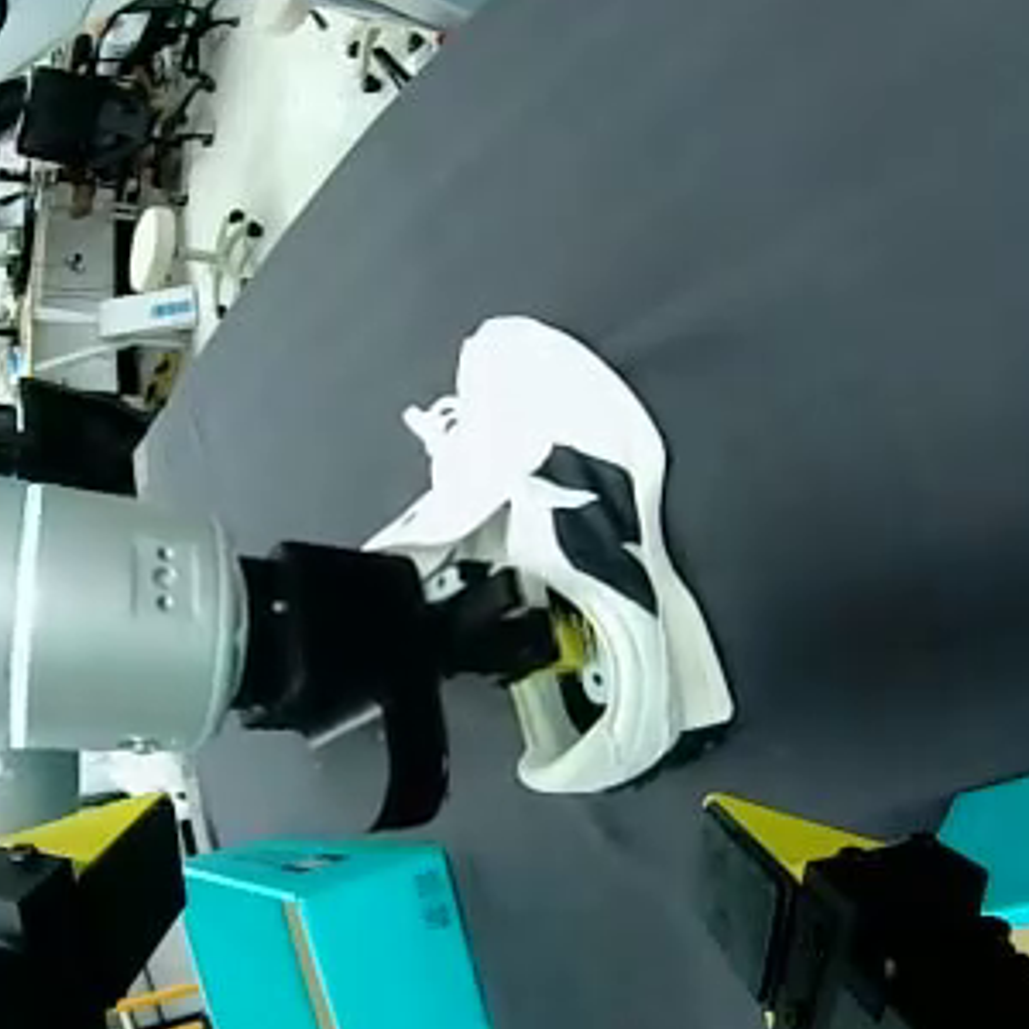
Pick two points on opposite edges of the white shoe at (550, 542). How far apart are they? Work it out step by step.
Physical size ≈ 24.3 cm
Opposite edges: (453, 390), (678, 742)
Size in the image = √((678 − 453)² + (742 − 390)²) = 418 px
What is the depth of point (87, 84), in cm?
255.7
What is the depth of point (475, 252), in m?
0.523
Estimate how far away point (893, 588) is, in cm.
30.2
